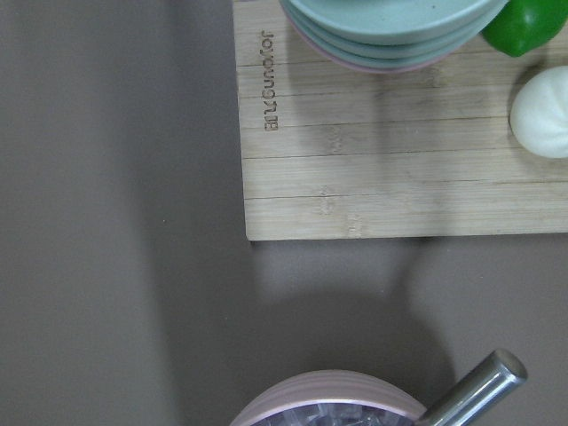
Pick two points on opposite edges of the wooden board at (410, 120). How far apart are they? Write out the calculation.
True size: about 19.4 cm
Opposite edges: (240, 120), (507, 120)
Apparent size = 507 - 240 = 267 px
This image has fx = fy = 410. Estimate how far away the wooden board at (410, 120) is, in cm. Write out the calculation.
Depth = focal length * true size / apparent size = 410 * 19.4 / 267 = 29.8 cm
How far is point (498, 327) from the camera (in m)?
0.330
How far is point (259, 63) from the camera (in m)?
0.300
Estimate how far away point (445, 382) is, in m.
0.341
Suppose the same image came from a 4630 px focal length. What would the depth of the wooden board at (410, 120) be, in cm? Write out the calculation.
Depth = focal length * true size / apparent size = 4630 * 19.4 / 267 = 336.4 cm
